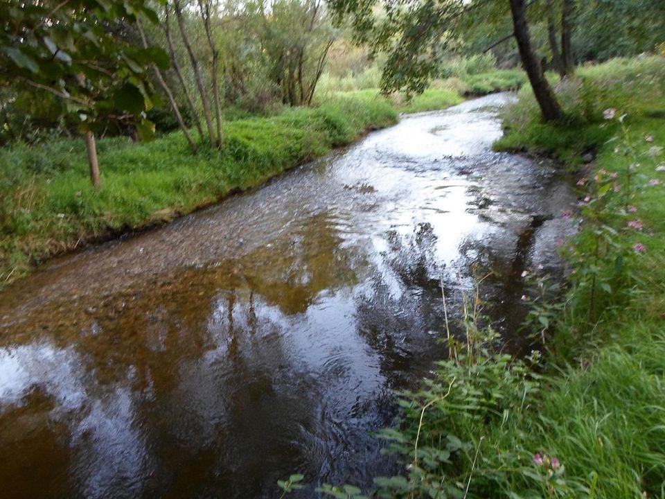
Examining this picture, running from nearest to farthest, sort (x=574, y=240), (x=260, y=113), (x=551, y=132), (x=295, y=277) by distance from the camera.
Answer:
(x=574, y=240), (x=295, y=277), (x=551, y=132), (x=260, y=113)

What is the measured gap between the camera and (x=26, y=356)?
4.61m

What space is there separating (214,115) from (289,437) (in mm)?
12618

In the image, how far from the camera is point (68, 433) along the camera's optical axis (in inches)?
137

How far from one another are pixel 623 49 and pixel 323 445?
51.4ft

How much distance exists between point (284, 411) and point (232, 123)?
37.2 feet

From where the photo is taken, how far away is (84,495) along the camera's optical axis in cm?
296

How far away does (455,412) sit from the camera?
8.75 feet

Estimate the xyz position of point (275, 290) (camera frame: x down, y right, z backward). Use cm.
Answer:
(51, -71, -551)

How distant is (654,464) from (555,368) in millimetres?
1439

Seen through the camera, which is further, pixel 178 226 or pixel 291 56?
pixel 291 56

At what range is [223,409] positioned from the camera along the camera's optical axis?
11.8 feet

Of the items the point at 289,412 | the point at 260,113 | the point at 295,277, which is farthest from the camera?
the point at 260,113

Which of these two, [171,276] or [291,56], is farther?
[291,56]

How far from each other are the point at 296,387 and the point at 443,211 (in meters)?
4.91

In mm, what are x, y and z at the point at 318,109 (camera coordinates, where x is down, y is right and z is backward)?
(-4970, -479, -15656)

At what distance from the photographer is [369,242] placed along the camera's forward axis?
6664mm

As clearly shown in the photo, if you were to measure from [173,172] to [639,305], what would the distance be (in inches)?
338

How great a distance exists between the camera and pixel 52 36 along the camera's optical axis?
4.19ft

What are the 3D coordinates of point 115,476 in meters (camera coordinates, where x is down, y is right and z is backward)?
(1.58, -1.51, -3.07)

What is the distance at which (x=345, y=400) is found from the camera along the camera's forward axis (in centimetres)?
355

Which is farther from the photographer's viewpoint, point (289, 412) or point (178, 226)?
point (178, 226)

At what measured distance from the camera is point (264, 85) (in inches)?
623
